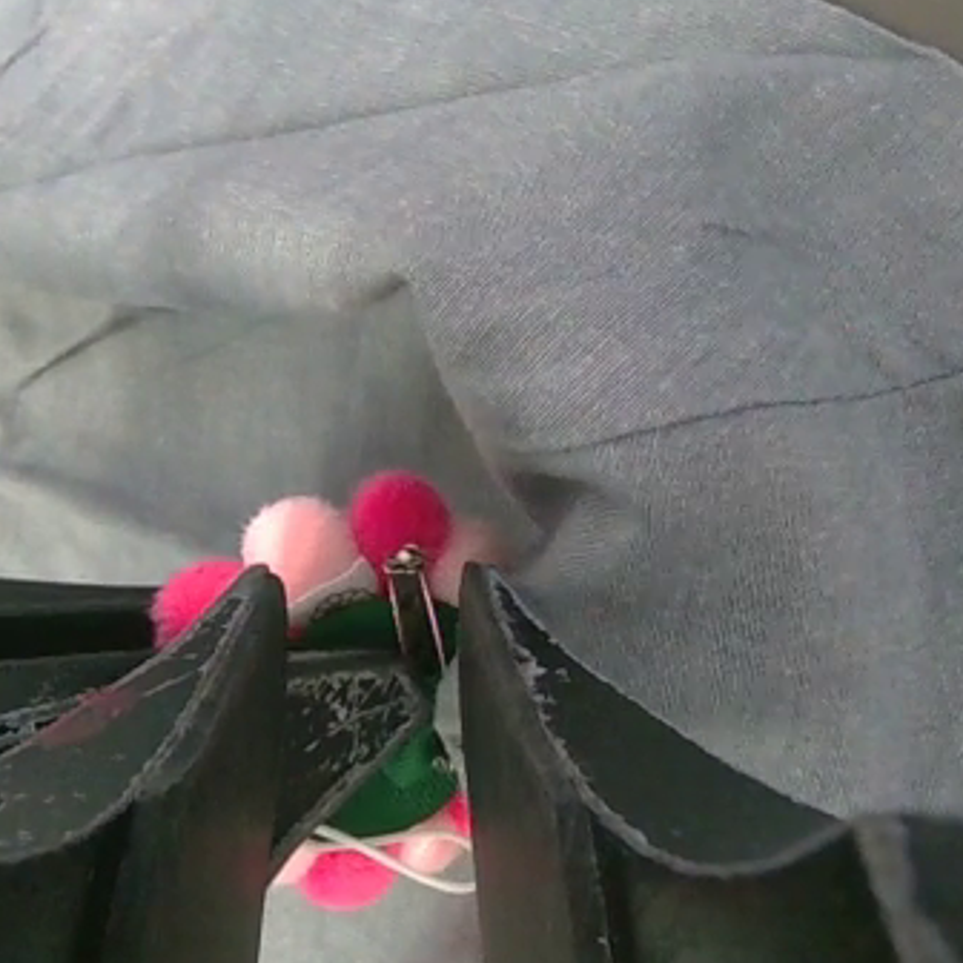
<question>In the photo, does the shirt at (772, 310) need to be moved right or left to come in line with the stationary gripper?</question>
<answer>left</answer>
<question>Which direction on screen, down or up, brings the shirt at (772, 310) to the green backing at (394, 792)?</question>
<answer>down</answer>
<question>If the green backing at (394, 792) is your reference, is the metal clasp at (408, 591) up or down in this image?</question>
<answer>up</answer>
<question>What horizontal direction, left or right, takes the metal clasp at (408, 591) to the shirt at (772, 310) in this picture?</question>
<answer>right</answer>
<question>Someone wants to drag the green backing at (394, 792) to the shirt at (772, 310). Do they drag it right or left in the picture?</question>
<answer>right</answer>
